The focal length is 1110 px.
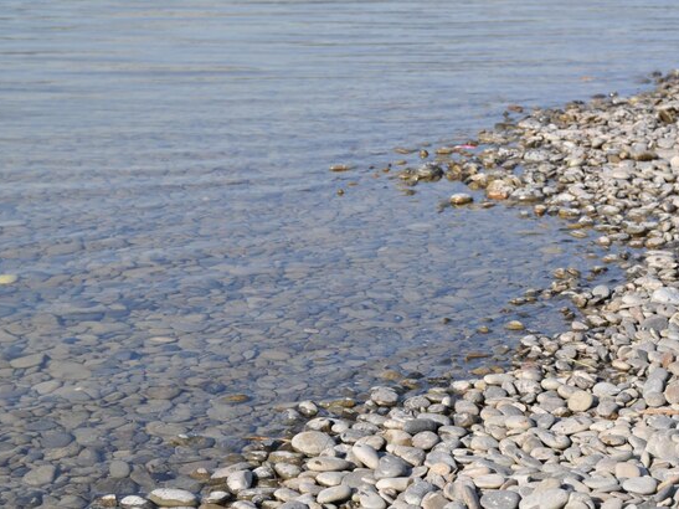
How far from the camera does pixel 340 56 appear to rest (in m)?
24.4

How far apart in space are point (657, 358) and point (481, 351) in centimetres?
140

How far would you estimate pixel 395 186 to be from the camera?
45.5 feet

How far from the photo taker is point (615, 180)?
43.6ft

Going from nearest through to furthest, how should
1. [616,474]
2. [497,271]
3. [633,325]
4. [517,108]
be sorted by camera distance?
[616,474] < [633,325] < [497,271] < [517,108]

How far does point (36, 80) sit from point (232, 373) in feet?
44.6

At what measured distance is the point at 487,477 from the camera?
254 inches

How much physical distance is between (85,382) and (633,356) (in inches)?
162

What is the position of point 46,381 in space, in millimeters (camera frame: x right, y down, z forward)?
(-2199, 955, 8368)

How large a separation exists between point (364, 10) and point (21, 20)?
10.3 meters

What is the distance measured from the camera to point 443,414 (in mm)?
7761

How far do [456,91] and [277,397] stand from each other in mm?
13151

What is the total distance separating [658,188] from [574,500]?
25.2 ft

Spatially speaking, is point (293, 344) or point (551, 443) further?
point (293, 344)

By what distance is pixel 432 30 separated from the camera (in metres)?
29.4

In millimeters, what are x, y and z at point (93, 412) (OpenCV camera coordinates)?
(-1744, 1123, 7907)

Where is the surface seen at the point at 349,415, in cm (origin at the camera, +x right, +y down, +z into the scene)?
(7, 113, 785)

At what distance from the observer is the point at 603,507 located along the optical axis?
5.92 meters

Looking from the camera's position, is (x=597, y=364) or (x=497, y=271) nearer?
(x=597, y=364)

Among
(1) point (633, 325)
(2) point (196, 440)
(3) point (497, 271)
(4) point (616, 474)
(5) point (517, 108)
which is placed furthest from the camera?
(5) point (517, 108)

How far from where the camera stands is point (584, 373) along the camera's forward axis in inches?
320

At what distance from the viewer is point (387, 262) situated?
1108 centimetres

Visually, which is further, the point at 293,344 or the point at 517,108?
the point at 517,108
